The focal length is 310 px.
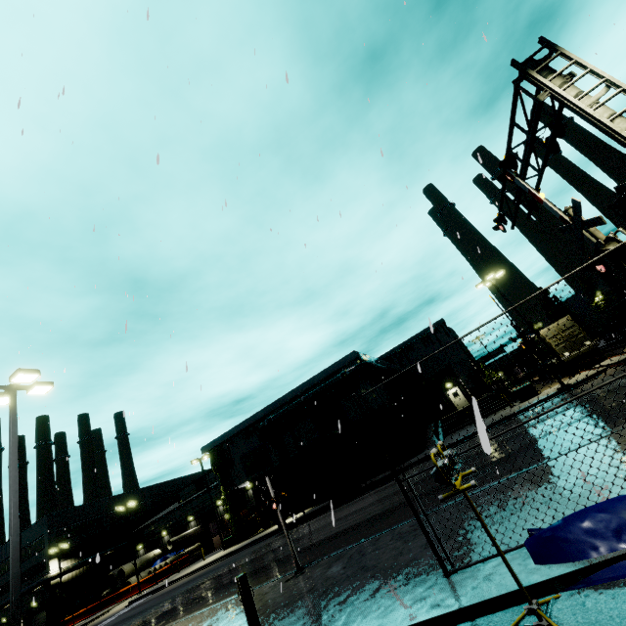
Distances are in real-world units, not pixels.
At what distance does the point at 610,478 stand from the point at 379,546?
17.8ft

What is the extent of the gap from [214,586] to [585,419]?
19.4 meters

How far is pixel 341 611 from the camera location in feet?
18.3

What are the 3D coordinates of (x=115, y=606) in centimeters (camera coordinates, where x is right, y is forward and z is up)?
(-2336, 3709, -3483)

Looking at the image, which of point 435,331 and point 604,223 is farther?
point 435,331

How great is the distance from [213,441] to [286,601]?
3151 centimetres

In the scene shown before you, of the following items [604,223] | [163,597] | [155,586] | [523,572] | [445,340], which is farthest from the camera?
[445,340]

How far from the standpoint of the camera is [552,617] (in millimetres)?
3324

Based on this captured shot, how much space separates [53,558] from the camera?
45625mm

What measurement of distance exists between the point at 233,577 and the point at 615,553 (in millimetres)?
18780

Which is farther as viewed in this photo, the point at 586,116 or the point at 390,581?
the point at 586,116

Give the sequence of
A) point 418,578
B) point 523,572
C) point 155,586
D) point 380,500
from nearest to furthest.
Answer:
point 523,572 < point 418,578 < point 380,500 < point 155,586

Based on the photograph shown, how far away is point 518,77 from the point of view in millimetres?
8867

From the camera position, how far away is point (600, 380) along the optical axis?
59.4 feet

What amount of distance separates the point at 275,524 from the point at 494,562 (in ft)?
109

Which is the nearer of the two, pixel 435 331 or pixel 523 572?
pixel 523 572

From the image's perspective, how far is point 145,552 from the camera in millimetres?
49875

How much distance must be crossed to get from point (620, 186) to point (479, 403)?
28697mm

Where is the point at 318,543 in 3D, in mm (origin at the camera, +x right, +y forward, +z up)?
(239, 13906, -10234)

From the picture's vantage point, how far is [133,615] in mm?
22156

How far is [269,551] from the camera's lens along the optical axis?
1902cm

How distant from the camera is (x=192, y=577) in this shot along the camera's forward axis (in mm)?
26875

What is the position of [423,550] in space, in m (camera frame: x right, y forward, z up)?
(2.25, 6.39, -4.84)
